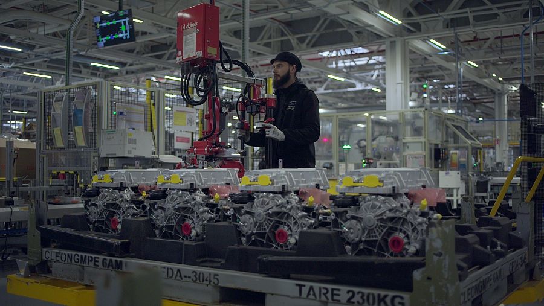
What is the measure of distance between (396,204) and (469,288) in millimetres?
453

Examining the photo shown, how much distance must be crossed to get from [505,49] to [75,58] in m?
13.1

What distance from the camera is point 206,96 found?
3.70m

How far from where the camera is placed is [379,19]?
12.8 metres

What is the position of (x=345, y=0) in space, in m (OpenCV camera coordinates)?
(1.53, -3.17, 10.79)

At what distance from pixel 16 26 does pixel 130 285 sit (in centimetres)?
1566

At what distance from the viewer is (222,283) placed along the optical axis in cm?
250

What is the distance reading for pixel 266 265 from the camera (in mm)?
2336

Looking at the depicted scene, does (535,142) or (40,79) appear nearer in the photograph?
(535,142)

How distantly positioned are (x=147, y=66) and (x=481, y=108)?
18822 millimetres

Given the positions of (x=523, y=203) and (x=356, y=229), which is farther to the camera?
(x=523, y=203)

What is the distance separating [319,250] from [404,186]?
1.74 feet

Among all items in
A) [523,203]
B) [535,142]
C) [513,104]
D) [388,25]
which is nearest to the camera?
[523,203]

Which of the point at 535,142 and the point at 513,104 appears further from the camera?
the point at 513,104

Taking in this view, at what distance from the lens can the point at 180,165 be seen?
159 inches

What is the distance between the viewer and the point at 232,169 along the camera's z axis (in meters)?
3.38

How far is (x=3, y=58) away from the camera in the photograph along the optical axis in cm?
1683

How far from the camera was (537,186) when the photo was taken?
3.65m

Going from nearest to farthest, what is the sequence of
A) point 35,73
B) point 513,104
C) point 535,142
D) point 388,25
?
point 535,142
point 388,25
point 35,73
point 513,104

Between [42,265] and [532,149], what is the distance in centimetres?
365

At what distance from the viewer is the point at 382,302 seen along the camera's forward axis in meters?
2.02

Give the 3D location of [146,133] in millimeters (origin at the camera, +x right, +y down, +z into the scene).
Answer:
(-1475, -227, 6102)

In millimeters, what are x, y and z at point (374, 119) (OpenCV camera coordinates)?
(2286, -755, 11578)
